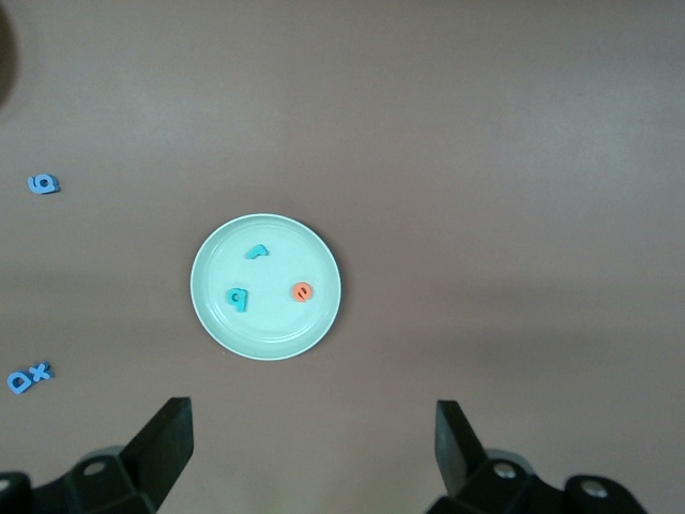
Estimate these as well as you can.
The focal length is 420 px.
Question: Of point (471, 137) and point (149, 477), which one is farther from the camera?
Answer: point (471, 137)

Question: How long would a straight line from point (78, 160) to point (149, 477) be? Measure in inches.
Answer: 21.8 inches

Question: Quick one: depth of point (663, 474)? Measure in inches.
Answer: 24.4 inches

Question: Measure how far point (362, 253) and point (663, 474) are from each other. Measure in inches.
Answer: 22.3 inches

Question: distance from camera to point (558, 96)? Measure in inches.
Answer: 20.6 inches

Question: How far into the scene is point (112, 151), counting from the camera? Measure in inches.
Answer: 21.3 inches

